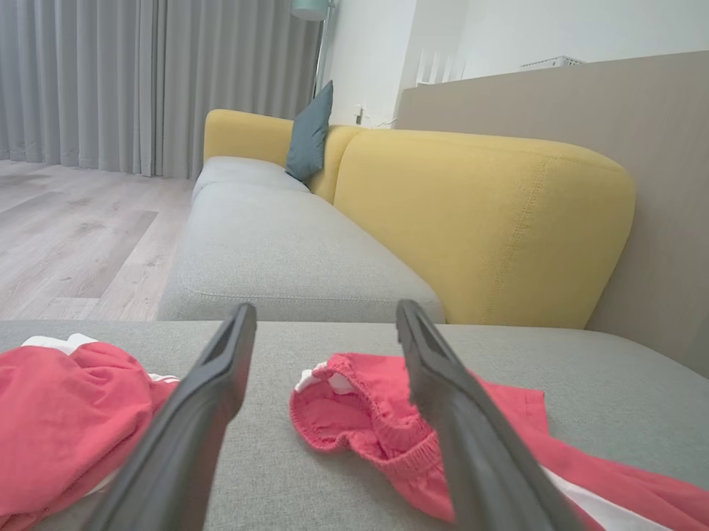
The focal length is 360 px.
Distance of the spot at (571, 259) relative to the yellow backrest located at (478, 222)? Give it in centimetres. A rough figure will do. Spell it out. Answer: Nineteen centimetres
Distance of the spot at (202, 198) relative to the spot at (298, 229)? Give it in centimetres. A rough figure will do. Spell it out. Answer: Fifty-three centimetres
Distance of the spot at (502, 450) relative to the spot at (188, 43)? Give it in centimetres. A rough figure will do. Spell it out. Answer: Three hundred eighty-two centimetres
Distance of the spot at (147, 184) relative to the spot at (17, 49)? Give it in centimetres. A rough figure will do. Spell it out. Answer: One hundred forty-nine centimetres
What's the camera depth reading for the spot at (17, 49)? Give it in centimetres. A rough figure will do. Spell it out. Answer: Two hundred fifty-nine centimetres
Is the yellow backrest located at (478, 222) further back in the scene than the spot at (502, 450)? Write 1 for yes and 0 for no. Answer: 1
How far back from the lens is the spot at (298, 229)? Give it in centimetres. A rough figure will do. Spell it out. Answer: Ninety-two centimetres
